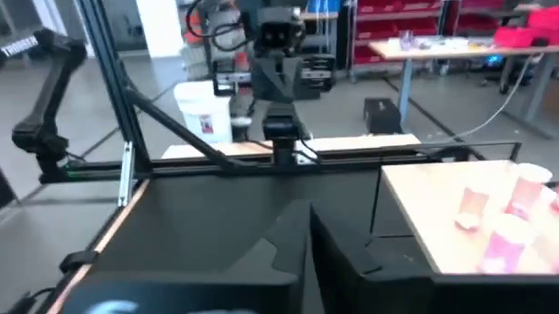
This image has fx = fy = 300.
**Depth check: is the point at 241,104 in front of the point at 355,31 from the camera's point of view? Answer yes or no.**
yes

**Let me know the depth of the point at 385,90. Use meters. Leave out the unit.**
4.00

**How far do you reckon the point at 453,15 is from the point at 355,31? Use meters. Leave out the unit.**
1.34

